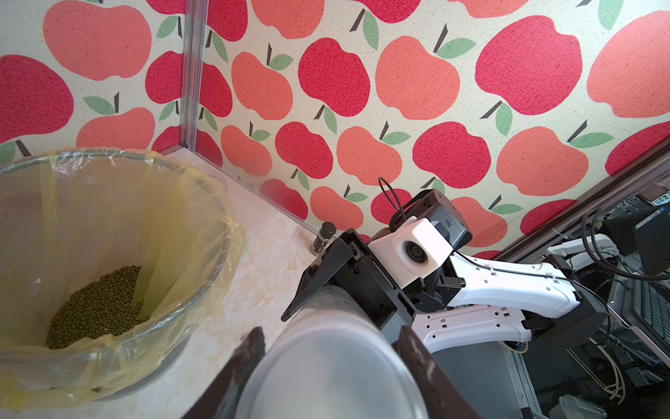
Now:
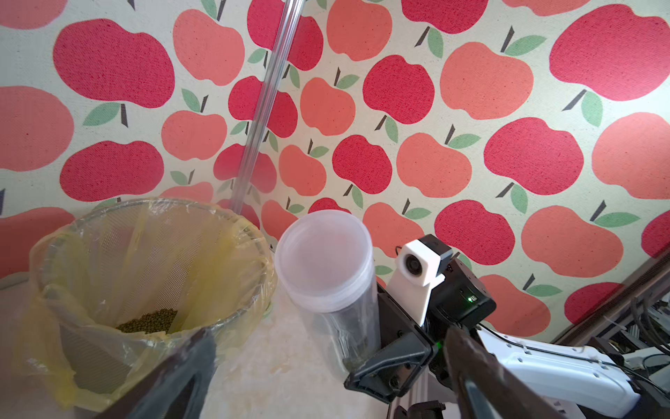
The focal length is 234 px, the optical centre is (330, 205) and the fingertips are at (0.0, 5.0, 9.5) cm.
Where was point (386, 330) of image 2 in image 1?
[366, 304]
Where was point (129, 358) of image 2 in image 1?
[67, 380]
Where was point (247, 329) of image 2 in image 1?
[218, 298]
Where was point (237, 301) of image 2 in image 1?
[201, 271]
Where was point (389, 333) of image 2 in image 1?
[369, 308]
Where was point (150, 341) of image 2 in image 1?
[91, 353]
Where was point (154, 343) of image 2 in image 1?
[98, 354]
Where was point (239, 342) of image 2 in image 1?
[211, 310]
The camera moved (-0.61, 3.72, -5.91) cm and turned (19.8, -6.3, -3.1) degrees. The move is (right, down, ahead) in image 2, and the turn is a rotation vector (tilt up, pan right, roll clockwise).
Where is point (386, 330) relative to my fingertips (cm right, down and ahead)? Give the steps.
Same point in image 1: (366, 304)
Lens distortion: small
Corrected for the turn = (366, 304) rotated by (-19.8, 6.3, 3.1) degrees = (397, 429)
Parallax in y = 429 - 330 = 99 px
Pixels from centre = 429 - 205 = 224 px
Depth = (focal length · move down - pixels from centre · move ahead) / parallax = (234 · 3.72 - 224 · (-5.91)) / 99 = (870.48 - (-1323.84)) / 99 = 2194.32 / 99 = 22.2 cm
Right of the camera ≈ 5.3 cm
Down from the camera ≈ 11.2 cm
Offset = (right, down, depth) - fingertips = (5.3, 11.2, 22.2) - (0.0, 5.0, 9.5) = (5.3, 6.2, 12.7) cm
Between the fingers? no
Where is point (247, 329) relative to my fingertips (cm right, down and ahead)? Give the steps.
Same point in image 1: (218, 298)
Lens distortion: small
Corrected for the turn = (218, 298) rotated by (-19.8, 6.3, 3.1) degrees = (219, 395)
Parallax in y = 395 - 329 = 66 px
Pixels from centre = 395 - 205 = 190 px
Depth = (focal length · move down - pixels from centre · move ahead) / parallax = (234 · 3.72 - 190 · (-5.91)) / 66 = (870.48 - (-1122.9)) / 66 = 1993.38 / 66 = 30.2 cm
Right of the camera ≈ -10.7 cm
Down from the camera ≈ 14.9 cm
Offset = (right, down, depth) - fingertips = (-10.7, 14.9, 30.2) - (0.0, 5.0, 9.5) = (-10.7, 9.9, 20.7) cm
Between the fingers? no
